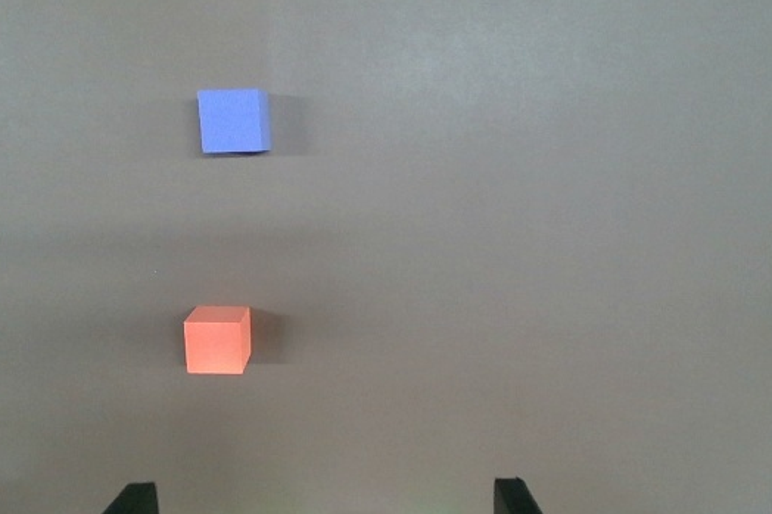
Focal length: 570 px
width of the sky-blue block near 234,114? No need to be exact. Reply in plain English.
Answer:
It's about 7 cm across.
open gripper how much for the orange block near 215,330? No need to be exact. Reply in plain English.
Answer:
7 cm wide.
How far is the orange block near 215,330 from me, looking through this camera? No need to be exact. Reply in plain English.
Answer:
It's 62 cm away.
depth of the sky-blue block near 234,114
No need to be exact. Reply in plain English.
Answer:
It's 56 cm away.
